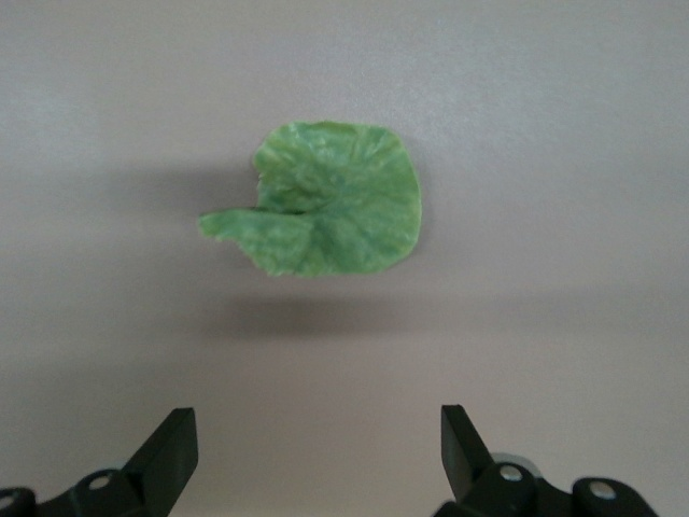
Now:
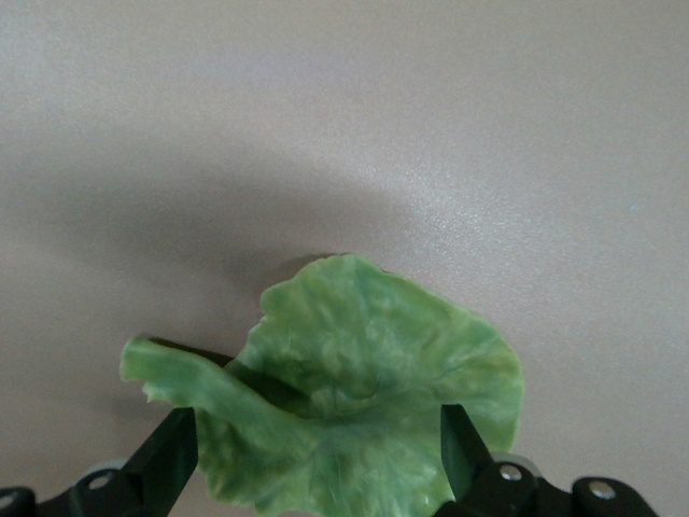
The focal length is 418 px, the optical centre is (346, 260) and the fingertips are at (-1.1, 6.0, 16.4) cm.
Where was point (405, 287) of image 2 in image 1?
[326, 126]
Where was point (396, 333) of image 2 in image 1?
[334, 154]
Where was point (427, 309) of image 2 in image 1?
[344, 133]
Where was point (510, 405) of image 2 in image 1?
[405, 163]
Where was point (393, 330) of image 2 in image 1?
[332, 153]
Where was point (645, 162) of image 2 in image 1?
out of view
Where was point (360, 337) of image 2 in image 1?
[315, 164]
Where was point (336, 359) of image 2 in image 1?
[306, 180]
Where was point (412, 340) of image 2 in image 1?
[344, 154]
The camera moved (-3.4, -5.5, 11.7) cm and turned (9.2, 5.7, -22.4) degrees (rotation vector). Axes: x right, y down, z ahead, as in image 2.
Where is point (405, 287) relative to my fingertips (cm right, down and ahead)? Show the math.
Same point in image 1: (326, 126)
Lens distortion: small
Without the rotation = (326, 126) rotated by (-9.2, -5.7, 22.4) degrees = (325, 190)
Shift in y = 190 - 287 = -97 px
Pixels from centre = 190 - 260 = -70 px
Depth = (focal length · move down - pixels from centre · move ahead) / shift = (418 · (-5.5) - (-70) · 11.7) / (-97) = (-2299 - (-819)) / (-97) = -1480 / (-97) = 15.3 cm
Right of the camera = (x - centre x) · depth / focal length = (405 - 346) · 15.3 / 418 = 2.2 cm
Down from the camera = (y - centre y) · depth / focal length = (287 - 260) · 15.3 / 418 = 1.0 cm
From the fingertips = (right, down, depth) - fingertips = (2.2, 1.0, 15.3) - (-1.1, 6.0, 16.4) = (3.3, -5.0, -1.1) cm
Between the fingers? no
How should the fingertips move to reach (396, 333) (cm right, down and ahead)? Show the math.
Same point in image 1: (334, 154)
Lens distortion: small
Without the rotation = (334, 154) rotated by (-9.2, -5.7, 22.4) degrees = (322, 217)
Shift in y = 217 - 333 = -116 px
Pixels from centre = 217 - 260 = -43 px
Depth = (focal length · move down - pixels from centre · move ahead) / shift = (418 · (-5.5) - (-43) · 11.7) / (-116) = (-2299 - (-503.1)) / (-116) = -1795.9 / (-116) = 15.5 cm
Right of the camera = (x - centre x) · depth / focal length = (396 - 346) · 15.5 / 418 = 1.9 cm
Down from the camera = (y - centre y) · depth / focal length = (333 - 260) · 15.5 / 418 = 2.7 cm
From the fingertips = (right, down, depth) - fingertips = (1.9, 2.7, 15.5) - (-1.1, 6.0, 16.4) = (3.0, -3.3, -0.9) cm
Between the fingers? no
